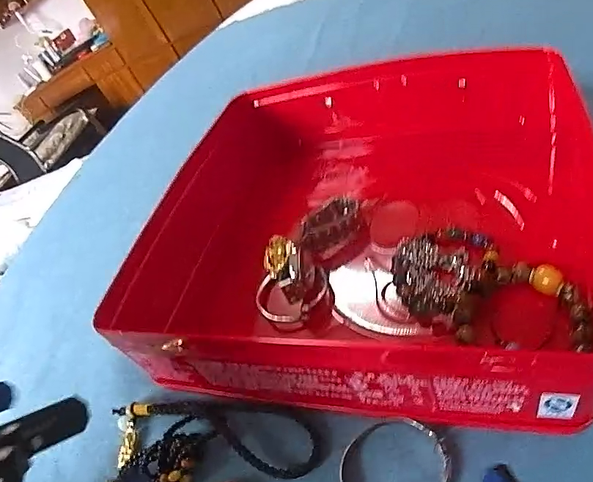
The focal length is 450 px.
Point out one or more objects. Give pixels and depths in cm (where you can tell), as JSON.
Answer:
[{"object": "cord", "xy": [272, 441]}, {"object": "box", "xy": [367, 381], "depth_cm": 15.6}]

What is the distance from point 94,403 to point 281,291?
0.482 feet

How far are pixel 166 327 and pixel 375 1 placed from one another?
604 mm

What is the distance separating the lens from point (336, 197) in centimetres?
27.5

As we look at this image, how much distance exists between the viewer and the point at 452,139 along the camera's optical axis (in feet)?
0.984

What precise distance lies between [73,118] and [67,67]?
2.275 ft

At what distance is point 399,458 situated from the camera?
0.548 feet

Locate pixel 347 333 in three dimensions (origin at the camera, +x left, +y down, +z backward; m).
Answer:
(-0.025, 0.046, -0.218)

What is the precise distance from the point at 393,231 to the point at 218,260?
0.115m

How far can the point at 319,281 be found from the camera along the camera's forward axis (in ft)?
0.803

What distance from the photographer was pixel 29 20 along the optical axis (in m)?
2.644

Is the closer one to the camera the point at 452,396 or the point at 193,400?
the point at 452,396

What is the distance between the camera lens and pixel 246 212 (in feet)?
1.063

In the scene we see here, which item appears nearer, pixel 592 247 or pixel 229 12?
pixel 592 247

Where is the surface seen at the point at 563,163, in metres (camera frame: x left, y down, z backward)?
(-0.162, -0.056, -0.242)

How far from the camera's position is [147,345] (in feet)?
0.643

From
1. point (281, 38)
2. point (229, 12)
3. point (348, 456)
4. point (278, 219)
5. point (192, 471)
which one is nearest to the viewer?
point (348, 456)

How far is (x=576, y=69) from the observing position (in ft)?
1.054
